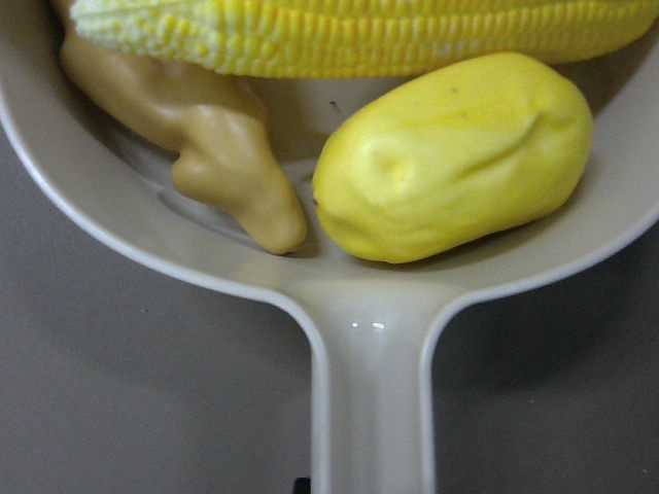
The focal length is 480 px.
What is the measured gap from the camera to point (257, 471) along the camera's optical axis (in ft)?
0.599

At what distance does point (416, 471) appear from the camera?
0.376 feet

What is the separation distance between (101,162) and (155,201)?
0.067 feet

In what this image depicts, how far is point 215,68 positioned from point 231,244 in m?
0.056

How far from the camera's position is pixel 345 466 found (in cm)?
11.7

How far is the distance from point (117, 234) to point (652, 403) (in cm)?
22.4

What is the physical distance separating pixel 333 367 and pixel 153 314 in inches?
3.51

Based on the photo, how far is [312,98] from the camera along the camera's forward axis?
182 mm

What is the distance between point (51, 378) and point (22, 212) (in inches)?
2.41

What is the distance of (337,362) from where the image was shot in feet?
0.402

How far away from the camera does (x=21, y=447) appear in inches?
6.73

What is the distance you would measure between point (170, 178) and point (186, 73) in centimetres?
3.9

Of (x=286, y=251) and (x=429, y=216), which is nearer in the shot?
(x=429, y=216)

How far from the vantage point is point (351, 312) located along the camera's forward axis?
0.133 metres

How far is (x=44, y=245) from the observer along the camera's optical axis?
175 millimetres

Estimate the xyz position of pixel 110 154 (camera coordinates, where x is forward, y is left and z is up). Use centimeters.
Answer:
(16.2, 7.4, 3.2)

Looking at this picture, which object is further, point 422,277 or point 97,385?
point 97,385

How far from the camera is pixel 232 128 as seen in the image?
15.2 cm

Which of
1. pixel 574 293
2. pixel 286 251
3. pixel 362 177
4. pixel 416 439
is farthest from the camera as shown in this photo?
pixel 574 293

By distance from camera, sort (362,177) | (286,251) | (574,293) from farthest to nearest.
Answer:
(574,293) → (286,251) → (362,177)

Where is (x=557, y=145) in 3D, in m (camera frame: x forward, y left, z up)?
(0.138, -0.065, 0.030)

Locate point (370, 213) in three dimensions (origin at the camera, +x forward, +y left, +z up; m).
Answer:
(0.139, -0.012, 0.011)

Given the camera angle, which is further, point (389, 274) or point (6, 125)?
point (389, 274)
